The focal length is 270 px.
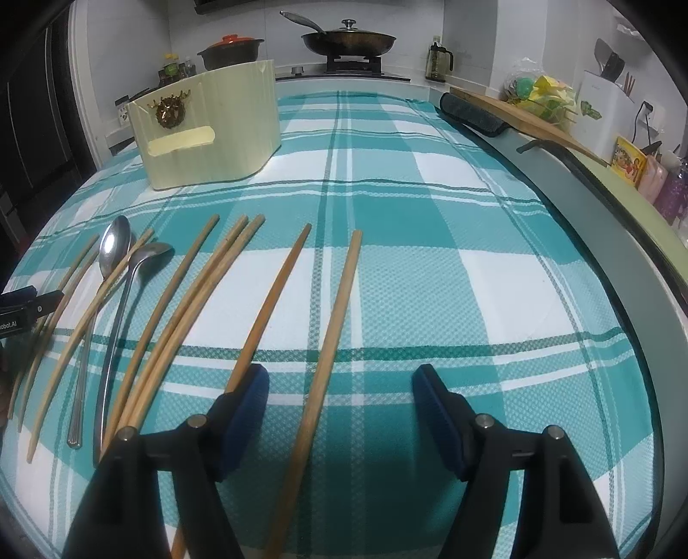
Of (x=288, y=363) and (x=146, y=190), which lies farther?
(x=146, y=190)

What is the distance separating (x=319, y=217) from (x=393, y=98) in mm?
583

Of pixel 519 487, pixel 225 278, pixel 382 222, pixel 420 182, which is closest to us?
pixel 519 487

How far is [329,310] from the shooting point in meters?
0.142

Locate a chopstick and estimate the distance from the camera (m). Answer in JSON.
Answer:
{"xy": [331, 339], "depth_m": 0.131}

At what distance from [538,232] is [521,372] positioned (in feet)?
0.515

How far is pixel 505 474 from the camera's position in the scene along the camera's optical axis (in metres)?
0.046

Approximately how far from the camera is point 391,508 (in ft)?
0.265

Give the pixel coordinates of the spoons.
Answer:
(112,254)

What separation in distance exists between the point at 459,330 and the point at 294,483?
11.1 cm

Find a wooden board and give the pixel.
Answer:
(529, 115)

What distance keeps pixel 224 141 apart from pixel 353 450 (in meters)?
0.269

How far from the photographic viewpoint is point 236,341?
13.0 centimetres

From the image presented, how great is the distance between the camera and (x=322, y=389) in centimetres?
11.5

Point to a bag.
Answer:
[542,97]

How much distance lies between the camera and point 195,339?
5.13 inches

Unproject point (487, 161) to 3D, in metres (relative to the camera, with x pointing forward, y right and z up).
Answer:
(0.295, 0.210, 0.194)

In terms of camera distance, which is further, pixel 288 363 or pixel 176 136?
pixel 176 136

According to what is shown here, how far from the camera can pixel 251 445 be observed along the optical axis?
9.8cm

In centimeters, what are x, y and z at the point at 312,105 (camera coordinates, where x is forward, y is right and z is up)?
(47.1, -5.9, 42.6)

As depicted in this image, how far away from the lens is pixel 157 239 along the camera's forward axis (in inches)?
7.39
